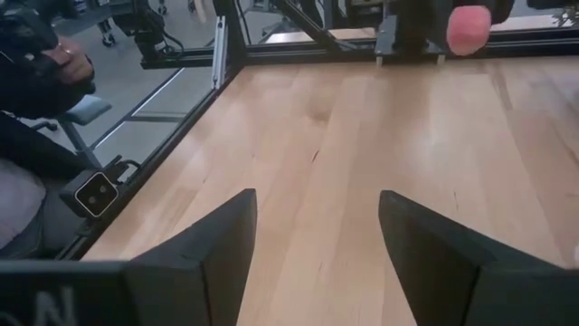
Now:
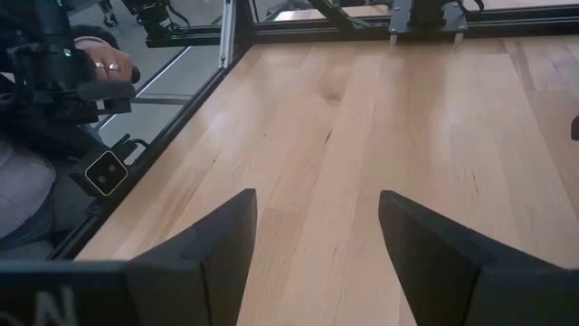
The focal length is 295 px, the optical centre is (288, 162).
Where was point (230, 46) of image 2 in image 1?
[222, 67]
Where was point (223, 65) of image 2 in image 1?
[215, 86]
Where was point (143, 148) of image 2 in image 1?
[134, 168]
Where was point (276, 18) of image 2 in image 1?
[267, 40]
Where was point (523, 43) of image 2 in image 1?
[501, 65]
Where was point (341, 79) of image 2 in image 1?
[329, 99]
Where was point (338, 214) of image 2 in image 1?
[325, 232]
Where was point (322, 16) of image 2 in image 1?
[310, 39]
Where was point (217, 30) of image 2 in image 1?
[210, 52]
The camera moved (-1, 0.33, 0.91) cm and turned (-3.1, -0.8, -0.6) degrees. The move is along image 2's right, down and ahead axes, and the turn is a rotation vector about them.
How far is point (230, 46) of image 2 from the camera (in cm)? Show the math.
In image 1: (222, 67)
Lens distortion: small
Corrected for the turn = (222, 67) rotated by (3.1, 0.8, 0.6) degrees = (226, 49)
Parallax in x = 226 - 230 = -4 px, too small to triangulate
Depth ~ 60.7 cm
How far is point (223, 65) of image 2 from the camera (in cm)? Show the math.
In image 1: (215, 86)
Lens distortion: small
Corrected for the turn = (215, 86) rotated by (3.1, 0.8, 0.6) degrees = (219, 68)
Parallax in x = 219 - 223 = -4 px, too small to triangulate
Depth ~ 59.6 cm
